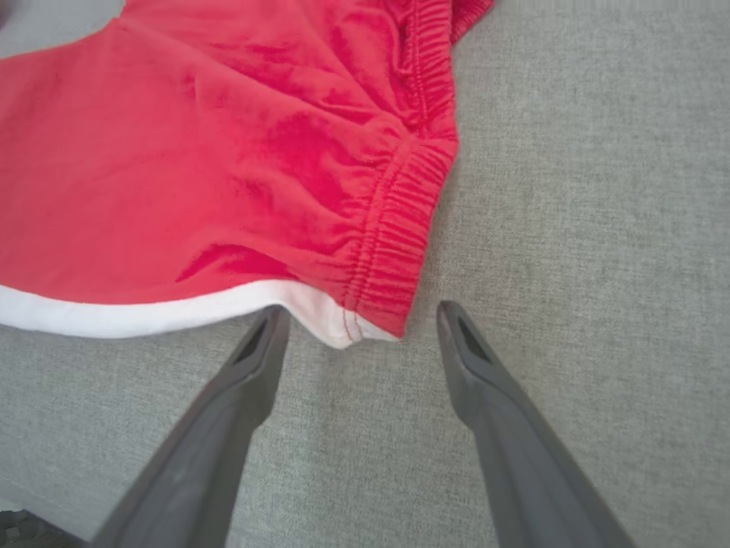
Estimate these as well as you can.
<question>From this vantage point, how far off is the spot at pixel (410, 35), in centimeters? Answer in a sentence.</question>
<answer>Relative to the camera, the spot at pixel (410, 35) sits at a depth of 14.5 centimeters.</answer>
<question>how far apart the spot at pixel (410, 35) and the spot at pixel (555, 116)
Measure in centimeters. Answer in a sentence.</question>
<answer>The Euclidean distance from the spot at pixel (410, 35) to the spot at pixel (555, 116) measures 6.5 centimeters.</answer>
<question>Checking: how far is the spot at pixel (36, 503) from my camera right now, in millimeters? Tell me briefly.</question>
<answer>The depth of the spot at pixel (36, 503) is 150 millimeters.</answer>
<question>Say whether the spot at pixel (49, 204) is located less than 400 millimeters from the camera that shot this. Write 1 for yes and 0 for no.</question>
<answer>1</answer>
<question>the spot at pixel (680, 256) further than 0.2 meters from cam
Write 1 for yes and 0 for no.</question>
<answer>0</answer>
